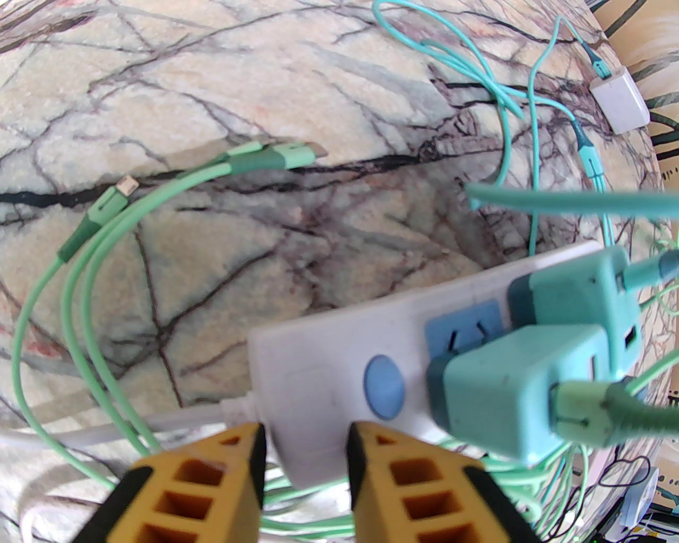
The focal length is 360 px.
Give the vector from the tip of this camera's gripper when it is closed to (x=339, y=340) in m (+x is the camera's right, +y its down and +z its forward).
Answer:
(0.013, -0.024, 0.004)

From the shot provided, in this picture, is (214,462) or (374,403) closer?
(214,462)

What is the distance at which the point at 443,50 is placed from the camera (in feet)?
0.49

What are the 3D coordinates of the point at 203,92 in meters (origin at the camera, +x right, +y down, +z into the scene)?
(-0.041, -0.066, 0.121)

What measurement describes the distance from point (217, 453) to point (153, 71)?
13.5cm

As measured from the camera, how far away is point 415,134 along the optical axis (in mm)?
144

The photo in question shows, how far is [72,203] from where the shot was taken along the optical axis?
0.350 feet

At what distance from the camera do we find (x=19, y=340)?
9.7 cm

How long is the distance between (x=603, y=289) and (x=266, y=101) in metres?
0.13

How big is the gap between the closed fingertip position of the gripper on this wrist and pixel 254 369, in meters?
0.02

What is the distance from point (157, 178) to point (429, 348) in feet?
0.35

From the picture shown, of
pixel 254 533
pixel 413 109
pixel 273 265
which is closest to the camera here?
pixel 254 533

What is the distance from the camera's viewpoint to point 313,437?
0.293 ft

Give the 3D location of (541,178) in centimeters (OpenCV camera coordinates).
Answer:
(13.5, -4.8, 16.7)

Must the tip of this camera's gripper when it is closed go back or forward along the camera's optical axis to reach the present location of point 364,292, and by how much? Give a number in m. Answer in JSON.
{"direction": "forward", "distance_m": 0.042}

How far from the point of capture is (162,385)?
11.2 centimetres

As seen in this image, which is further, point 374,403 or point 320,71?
point 320,71

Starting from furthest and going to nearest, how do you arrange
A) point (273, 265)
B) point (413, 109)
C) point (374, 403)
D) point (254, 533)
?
point (413, 109), point (273, 265), point (374, 403), point (254, 533)

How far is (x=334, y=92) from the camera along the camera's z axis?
13.6cm

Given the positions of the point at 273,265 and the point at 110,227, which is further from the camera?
the point at 273,265

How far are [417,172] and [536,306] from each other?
7.6 centimetres

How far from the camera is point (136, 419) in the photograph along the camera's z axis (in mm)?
101

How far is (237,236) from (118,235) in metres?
0.04

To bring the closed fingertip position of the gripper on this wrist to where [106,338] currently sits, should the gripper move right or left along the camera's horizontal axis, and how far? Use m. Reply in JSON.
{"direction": "left", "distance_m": 0.066}

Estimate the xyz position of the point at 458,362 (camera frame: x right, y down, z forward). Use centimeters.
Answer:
(4.0, 2.7, 8.6)

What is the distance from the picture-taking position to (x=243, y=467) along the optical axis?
0.07 metres

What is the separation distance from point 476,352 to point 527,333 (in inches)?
0.69
